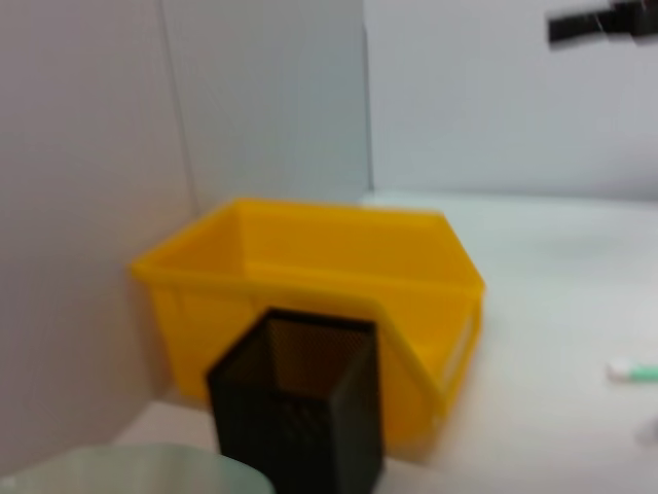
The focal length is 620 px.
- Depth estimate for the point at (152, 450), please.
- 14.0 inches
- Depth estimate for the point at (485, 145), please.
- 31.8 inches
- Depth estimate for the point at (153, 178), please.
- 18.0 inches
- Depth estimate for the point at (87, 353), please.
- 16.3 inches
- Depth estimate for the point at (552, 228), please.
- 28.2 inches
